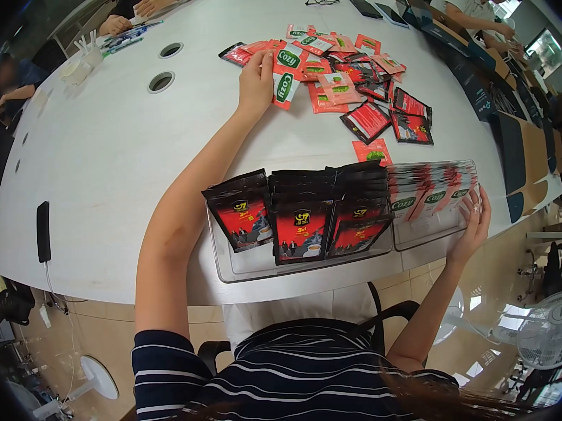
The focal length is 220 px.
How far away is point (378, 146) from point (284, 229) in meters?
0.217

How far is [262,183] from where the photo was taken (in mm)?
213

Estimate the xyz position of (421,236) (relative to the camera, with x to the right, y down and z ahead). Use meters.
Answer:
(0.231, 0.044, 0.300)

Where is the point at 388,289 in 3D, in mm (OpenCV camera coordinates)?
(567, 423, 982)

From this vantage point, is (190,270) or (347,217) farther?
(190,270)

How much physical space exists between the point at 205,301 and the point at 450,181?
15.84 inches

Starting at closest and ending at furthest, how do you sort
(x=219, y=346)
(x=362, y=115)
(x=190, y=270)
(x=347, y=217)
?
(x=347, y=217) → (x=190, y=270) → (x=362, y=115) → (x=219, y=346)

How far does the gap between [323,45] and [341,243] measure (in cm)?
40.5

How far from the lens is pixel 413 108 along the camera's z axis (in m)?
0.341

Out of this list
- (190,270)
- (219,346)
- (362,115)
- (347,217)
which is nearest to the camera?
(347,217)

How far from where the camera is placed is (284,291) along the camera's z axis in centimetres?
28.8

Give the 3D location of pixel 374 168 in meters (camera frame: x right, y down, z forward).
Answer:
(0.102, -0.047, 0.219)

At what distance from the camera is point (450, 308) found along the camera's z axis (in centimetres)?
95.1

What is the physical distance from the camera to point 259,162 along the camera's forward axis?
12.15 inches

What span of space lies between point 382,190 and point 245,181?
0.496 feet

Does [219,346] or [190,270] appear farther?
[219,346]

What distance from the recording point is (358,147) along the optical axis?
322 mm

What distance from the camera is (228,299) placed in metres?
0.282

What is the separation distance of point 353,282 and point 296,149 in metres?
0.218

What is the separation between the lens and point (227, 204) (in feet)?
0.736

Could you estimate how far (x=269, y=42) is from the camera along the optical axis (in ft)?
1.163

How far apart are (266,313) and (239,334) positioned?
87 mm
